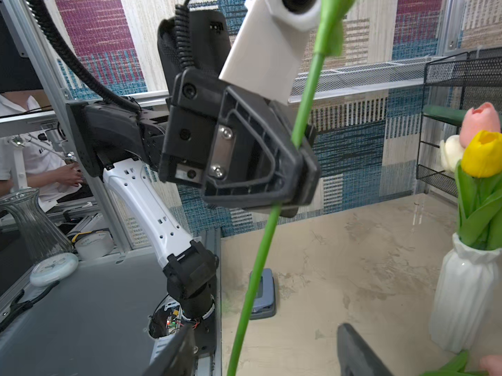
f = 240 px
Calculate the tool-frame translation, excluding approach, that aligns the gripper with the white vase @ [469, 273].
It's 267 millimeters right and 125 millimeters down.
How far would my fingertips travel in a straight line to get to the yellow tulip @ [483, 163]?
My estimate: 275 millimeters.
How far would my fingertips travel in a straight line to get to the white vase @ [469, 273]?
My estimate: 347 millimeters.
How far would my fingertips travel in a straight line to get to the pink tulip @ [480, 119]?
My estimate: 299 millimeters.
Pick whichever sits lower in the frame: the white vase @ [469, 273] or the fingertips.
In the frame, the fingertips appear lower than the white vase @ [469, 273].
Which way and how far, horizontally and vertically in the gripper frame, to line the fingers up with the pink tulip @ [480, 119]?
It's 220 millimeters right and 55 millimeters up.
